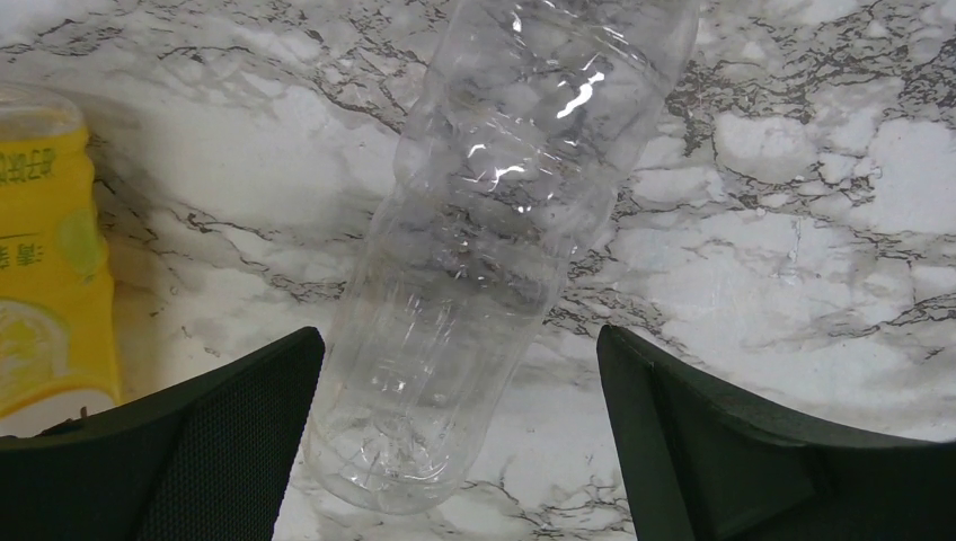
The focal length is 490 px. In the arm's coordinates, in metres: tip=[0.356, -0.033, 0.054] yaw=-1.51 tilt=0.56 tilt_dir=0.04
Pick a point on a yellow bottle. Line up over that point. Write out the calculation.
Yellow bottle: pixel (58, 348)
Where the gripper would land: (461, 289)
Error right in the picture ≈ -0.118 m
Error up in the picture ≈ -0.002 m
Picture right, in the arm's axes = (cos(yaw), sin(yaw)) = (cos(-1.51), sin(-1.51)) = (0.061, -0.998)
Picture up, in the arm's axes = (-sin(yaw), cos(yaw)) = (0.998, 0.061)
Move = error right × picture right + error up × picture up = -0.118 × (0.061, -0.998) + (-0.002) × (0.998, 0.061) = (-0.009, 0.118) m
Target = tip + move = (0.356, -0.033) + (-0.009, 0.118) = (0.347, 0.085) m
Distance to move = √((-0.009)² + 0.118²) = 0.118 m
Lined up already (within 0.02 m)? 0.118 ≥ 0.02, so no
